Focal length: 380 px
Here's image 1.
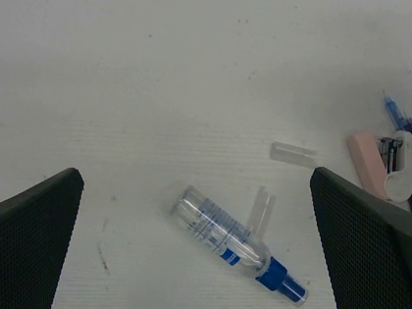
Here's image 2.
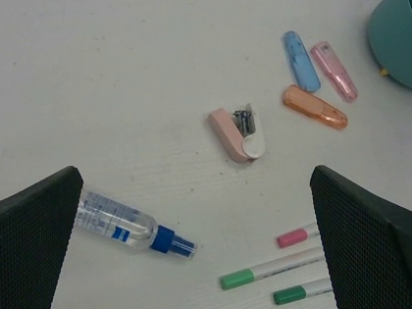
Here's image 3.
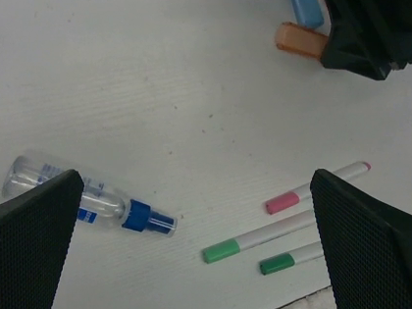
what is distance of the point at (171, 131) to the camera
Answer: 13.2in
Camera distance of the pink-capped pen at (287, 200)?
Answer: 14.2in
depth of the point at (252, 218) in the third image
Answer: 14.0in
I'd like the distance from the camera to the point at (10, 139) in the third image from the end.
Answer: 13.1in
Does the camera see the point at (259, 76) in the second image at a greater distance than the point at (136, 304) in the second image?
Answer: Yes
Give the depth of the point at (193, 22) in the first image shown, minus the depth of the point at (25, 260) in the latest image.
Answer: 10.0in
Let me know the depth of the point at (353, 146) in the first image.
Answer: 13.5in
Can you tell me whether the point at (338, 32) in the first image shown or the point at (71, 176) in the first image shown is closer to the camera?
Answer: The point at (71, 176) in the first image shown
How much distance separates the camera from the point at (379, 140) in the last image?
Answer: 16.0in
